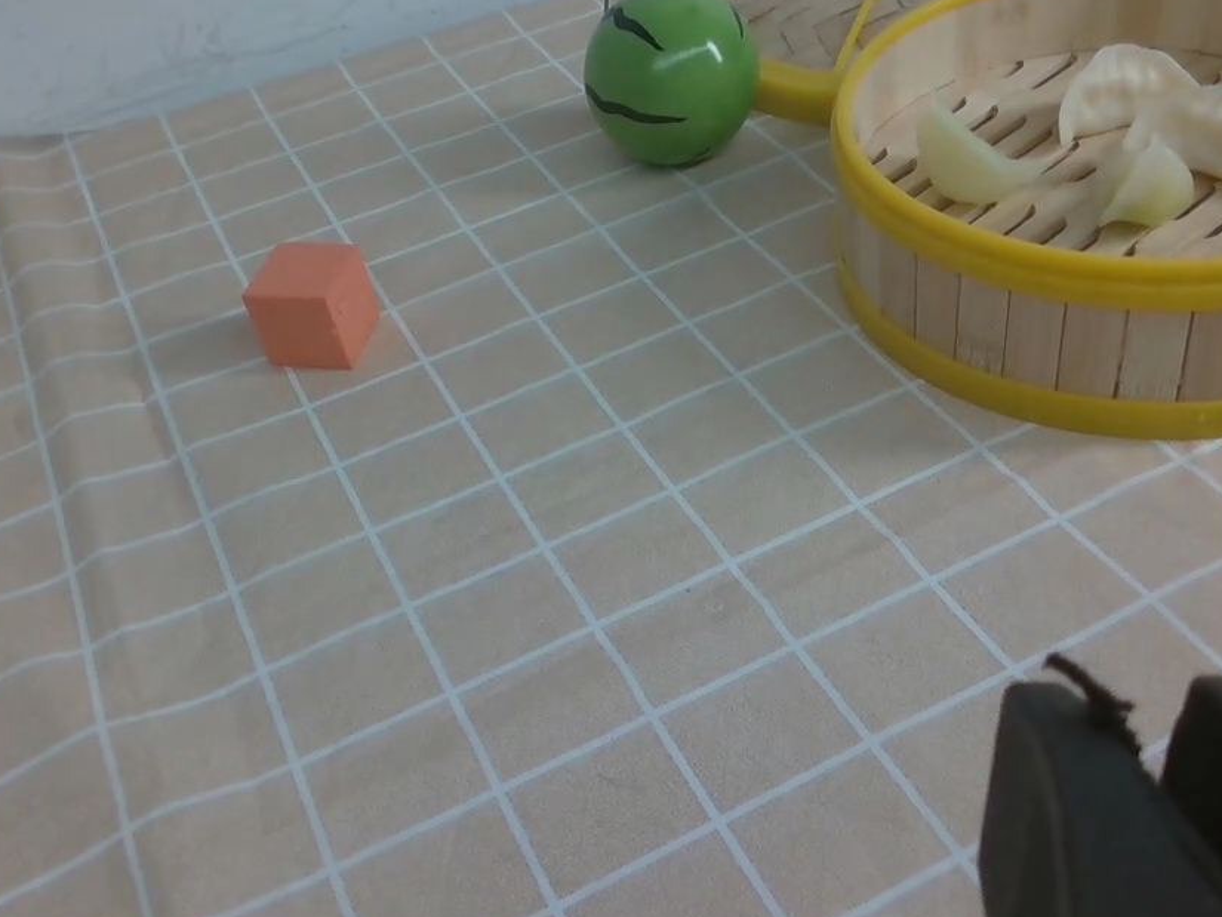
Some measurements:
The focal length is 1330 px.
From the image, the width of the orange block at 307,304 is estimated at 54 millimetres.
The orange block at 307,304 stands 37 millimetres high.
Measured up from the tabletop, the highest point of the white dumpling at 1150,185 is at 55 millimetres.
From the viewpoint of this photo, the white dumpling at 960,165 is 481 millimetres away.
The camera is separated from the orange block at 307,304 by 506 millimetres.
